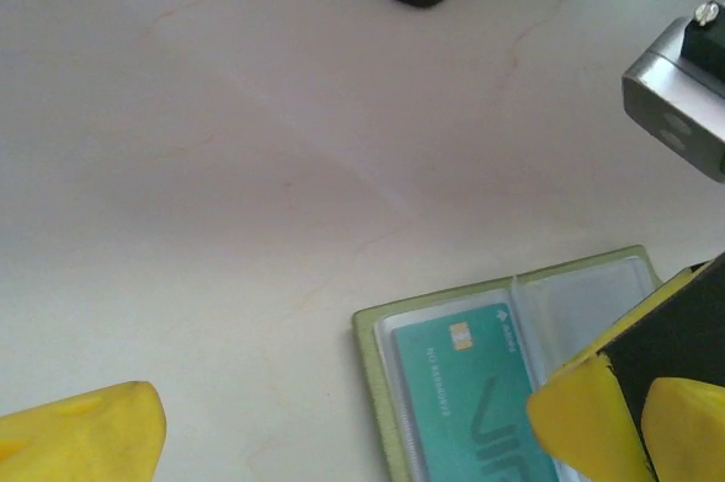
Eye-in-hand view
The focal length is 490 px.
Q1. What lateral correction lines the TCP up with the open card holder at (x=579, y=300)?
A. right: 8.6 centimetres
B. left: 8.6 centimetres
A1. A.

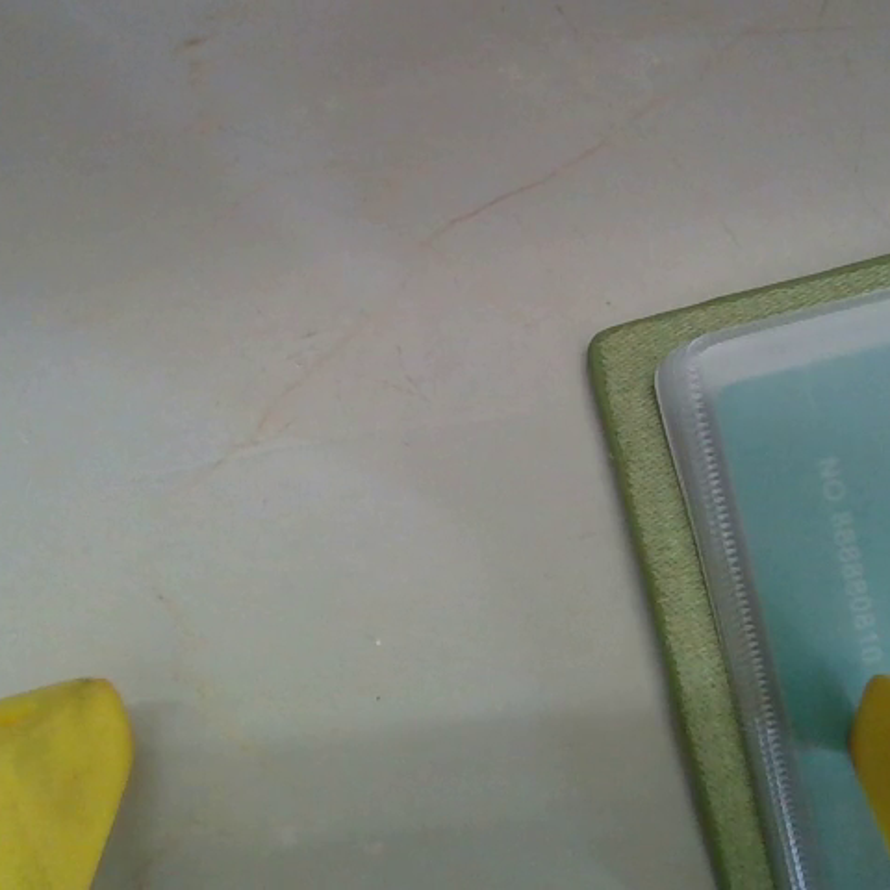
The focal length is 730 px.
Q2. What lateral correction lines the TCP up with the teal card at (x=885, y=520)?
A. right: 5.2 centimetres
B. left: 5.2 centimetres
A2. A.

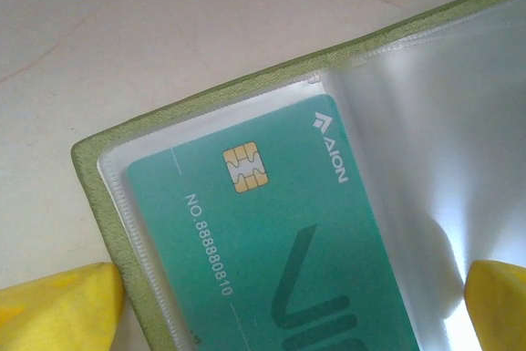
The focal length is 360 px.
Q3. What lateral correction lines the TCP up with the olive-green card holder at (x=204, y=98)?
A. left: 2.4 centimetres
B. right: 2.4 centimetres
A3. A.

